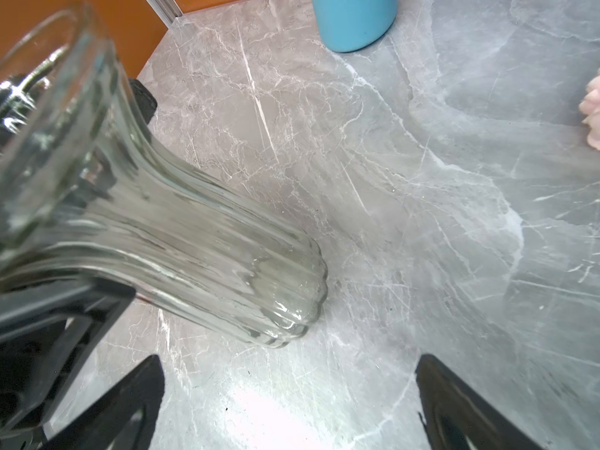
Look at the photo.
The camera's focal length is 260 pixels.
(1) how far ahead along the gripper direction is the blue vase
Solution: 29.9cm
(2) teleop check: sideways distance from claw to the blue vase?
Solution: 7.8cm to the right
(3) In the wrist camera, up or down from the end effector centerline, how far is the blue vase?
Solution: 14.7cm up
